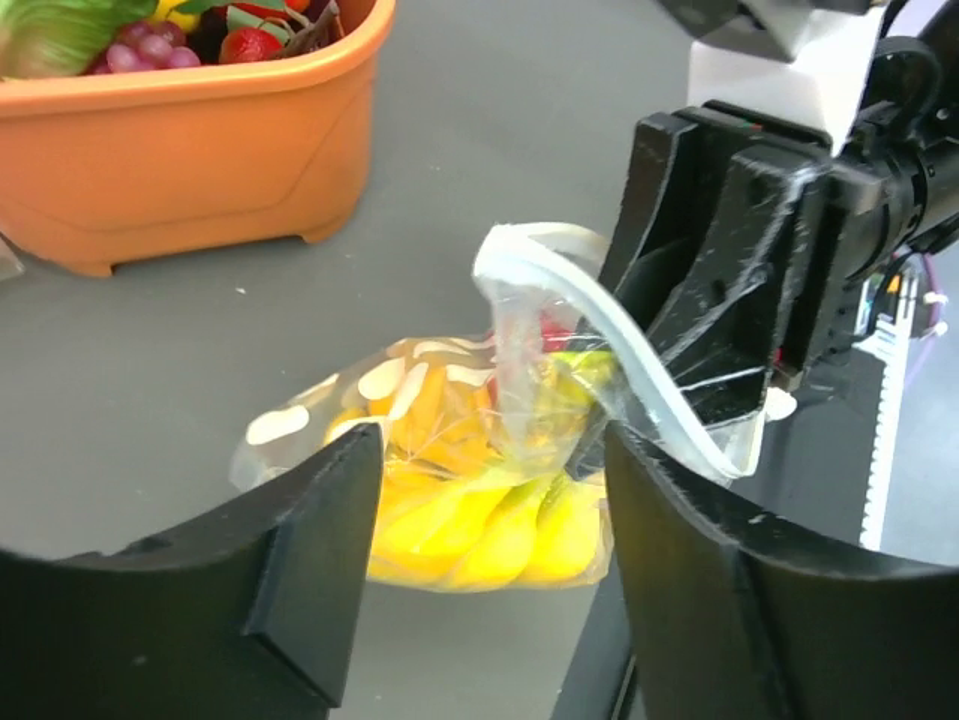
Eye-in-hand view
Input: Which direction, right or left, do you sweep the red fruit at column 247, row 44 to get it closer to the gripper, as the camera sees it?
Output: right
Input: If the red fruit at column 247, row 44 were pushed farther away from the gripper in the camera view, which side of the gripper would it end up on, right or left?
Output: left
